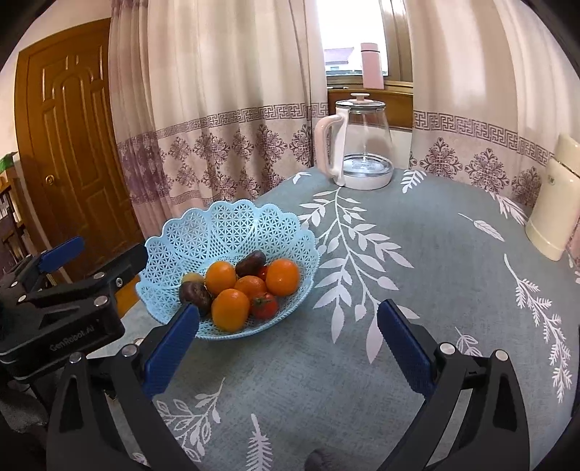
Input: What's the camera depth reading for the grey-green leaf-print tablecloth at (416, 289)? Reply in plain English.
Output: That's 23.6 cm.
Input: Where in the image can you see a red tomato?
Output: (264, 305)
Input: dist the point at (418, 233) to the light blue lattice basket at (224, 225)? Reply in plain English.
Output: Just about 30.6 cm.
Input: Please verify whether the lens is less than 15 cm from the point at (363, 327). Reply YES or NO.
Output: NO
